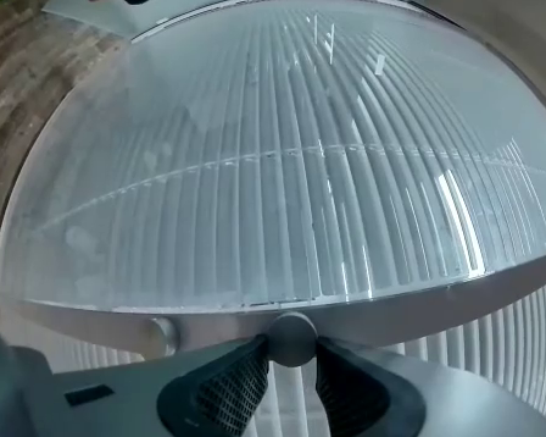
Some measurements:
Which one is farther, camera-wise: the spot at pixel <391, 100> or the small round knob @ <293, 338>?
spot at pixel <391, 100>
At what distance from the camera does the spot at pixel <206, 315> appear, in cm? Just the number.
11.2
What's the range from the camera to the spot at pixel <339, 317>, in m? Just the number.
0.101
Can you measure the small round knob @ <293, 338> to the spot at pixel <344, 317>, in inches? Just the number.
1.4
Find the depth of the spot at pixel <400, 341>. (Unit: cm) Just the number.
8.7
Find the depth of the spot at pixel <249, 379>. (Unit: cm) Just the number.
7.5
